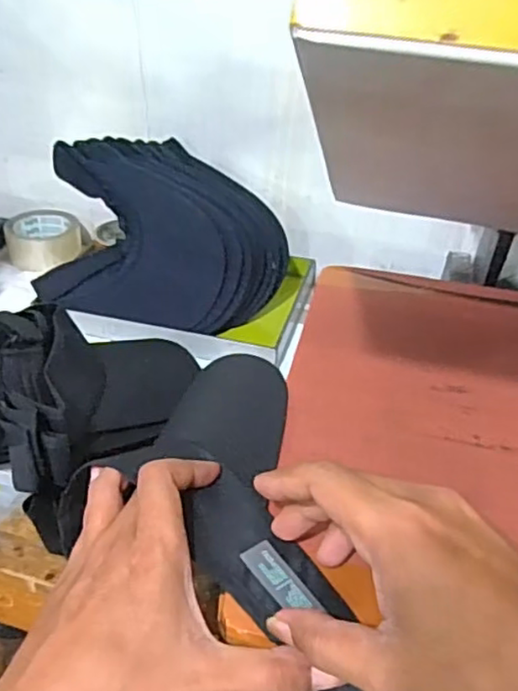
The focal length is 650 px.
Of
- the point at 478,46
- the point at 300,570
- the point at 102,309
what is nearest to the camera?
the point at 478,46

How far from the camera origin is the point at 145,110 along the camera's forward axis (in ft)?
2.724

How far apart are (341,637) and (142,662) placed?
0.094 m

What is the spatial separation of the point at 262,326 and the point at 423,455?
382 mm

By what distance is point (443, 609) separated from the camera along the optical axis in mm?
235

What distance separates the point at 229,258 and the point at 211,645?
502 millimetres

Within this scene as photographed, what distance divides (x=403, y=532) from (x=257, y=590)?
10.6 centimetres

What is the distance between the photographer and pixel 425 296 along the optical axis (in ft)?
1.852

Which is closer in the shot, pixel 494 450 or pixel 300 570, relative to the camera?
pixel 300 570

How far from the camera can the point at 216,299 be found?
2.452 feet

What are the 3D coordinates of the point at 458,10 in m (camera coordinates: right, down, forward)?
(0.057, -0.096, 0.206)

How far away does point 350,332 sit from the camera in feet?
1.698

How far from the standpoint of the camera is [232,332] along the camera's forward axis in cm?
75.8

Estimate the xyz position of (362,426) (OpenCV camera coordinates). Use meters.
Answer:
(0.067, 0.055, 0.432)

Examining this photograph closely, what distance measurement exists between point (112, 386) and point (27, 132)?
1.665ft

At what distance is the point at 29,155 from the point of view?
91.2 centimetres

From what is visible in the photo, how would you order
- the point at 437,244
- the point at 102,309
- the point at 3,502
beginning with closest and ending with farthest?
the point at 3,502 → the point at 102,309 → the point at 437,244

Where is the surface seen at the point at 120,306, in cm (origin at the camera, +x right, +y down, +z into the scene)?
(-16.0, -4.2, 74.3)

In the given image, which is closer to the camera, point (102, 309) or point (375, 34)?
point (375, 34)

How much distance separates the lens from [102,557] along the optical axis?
32.6cm

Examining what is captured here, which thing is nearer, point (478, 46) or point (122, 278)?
point (478, 46)

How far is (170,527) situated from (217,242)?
450mm

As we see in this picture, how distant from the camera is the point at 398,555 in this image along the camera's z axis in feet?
0.808
